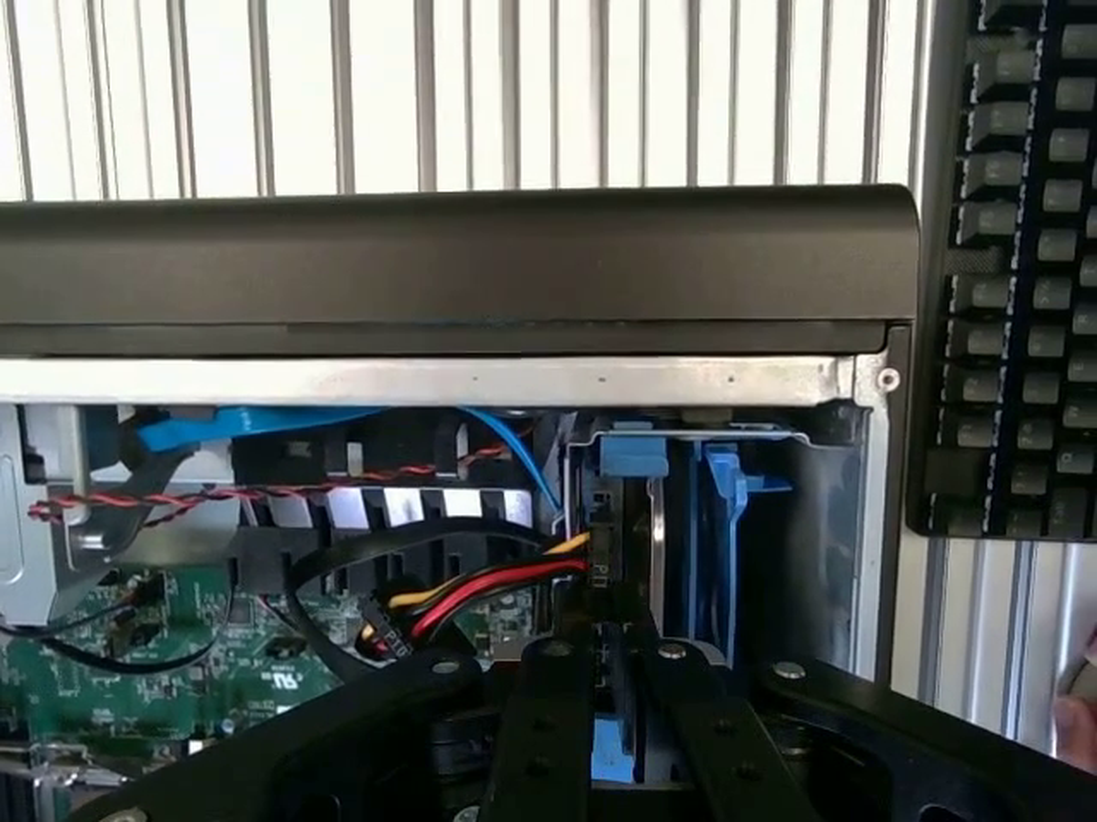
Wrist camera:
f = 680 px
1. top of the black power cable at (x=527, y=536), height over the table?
about 10.3 cm
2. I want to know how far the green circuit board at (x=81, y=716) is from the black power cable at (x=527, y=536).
about 28.4 cm
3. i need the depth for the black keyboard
about 28.1 cm
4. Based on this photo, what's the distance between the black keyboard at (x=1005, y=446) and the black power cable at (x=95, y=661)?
about 42.2 cm
